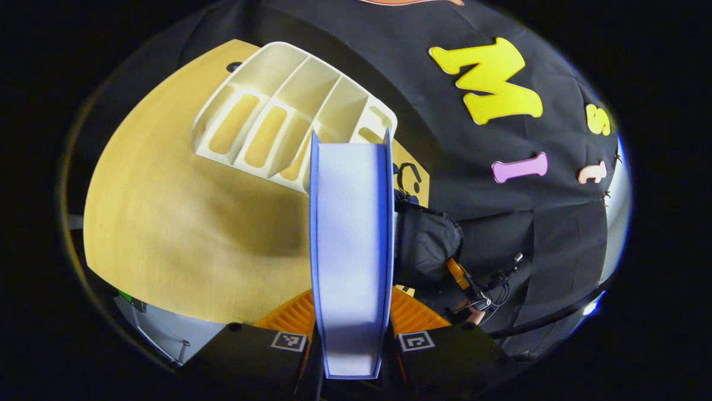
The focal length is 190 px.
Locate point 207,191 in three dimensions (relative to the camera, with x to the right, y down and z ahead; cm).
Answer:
(-26.6, -2.1, 25.9)

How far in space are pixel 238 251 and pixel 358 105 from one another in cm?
40.7

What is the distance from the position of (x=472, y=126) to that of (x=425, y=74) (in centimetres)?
26.8

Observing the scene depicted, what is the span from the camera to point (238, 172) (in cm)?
30.6

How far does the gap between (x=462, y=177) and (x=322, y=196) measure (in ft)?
2.89

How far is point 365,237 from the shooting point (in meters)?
0.09

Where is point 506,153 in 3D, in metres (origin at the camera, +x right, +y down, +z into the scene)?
(0.599, -0.221, 0.549)

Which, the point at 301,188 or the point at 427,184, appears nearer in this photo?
the point at 301,188

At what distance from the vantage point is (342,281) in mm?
86

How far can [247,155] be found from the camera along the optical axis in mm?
323

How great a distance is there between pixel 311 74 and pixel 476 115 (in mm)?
509

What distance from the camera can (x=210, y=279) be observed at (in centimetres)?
23.7

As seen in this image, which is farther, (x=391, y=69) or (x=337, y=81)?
(x=391, y=69)

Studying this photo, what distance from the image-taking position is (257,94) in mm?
320

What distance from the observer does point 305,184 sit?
1.341 feet

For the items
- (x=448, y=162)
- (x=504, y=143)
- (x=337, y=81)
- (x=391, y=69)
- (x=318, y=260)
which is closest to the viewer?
(x=318, y=260)

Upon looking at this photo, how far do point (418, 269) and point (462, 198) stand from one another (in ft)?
1.77

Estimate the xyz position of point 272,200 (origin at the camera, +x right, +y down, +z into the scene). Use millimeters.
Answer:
(-169, -2, 353)

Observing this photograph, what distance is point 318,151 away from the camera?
0.304 ft

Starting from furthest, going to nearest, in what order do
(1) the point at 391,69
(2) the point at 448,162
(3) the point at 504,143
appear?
(2) the point at 448,162 > (3) the point at 504,143 > (1) the point at 391,69

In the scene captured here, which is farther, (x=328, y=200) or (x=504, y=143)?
(x=504, y=143)

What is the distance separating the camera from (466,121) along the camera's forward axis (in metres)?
0.50

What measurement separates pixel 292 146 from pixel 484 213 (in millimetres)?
995
